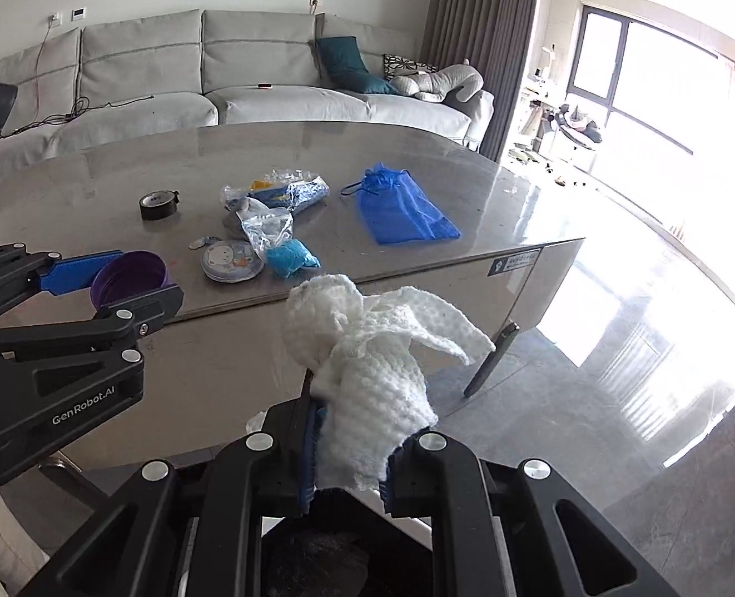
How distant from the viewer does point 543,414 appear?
0.709m

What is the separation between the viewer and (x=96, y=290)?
0.133m

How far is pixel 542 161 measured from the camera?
9.985 ft

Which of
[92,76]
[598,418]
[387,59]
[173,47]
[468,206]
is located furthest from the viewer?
[387,59]

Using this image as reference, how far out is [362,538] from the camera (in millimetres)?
318

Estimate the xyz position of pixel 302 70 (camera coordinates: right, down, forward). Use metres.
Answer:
(-0.359, -1.340, 1.653)

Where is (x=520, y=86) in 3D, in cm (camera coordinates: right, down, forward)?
(103.2, -138.1, 176.4)

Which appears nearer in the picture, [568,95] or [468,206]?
[468,206]

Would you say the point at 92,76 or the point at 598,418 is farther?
the point at 92,76

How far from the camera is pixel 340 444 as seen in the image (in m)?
0.083

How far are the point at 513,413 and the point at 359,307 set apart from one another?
2.417ft

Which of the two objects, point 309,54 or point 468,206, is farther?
point 309,54

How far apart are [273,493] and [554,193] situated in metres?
2.935

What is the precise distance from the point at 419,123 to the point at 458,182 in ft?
4.319

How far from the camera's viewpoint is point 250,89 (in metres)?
1.289

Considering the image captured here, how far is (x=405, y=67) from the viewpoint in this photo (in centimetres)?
187.0

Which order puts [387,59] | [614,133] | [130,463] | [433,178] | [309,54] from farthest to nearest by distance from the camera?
[614,133]
[387,59]
[309,54]
[433,178]
[130,463]

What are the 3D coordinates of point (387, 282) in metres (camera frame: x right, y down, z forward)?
(0.020, -0.016, 0.333)

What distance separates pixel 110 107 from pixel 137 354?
1565 mm

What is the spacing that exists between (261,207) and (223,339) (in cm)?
12.4

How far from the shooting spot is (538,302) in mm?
595

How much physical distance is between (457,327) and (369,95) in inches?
70.82

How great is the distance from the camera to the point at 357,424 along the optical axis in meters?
0.085
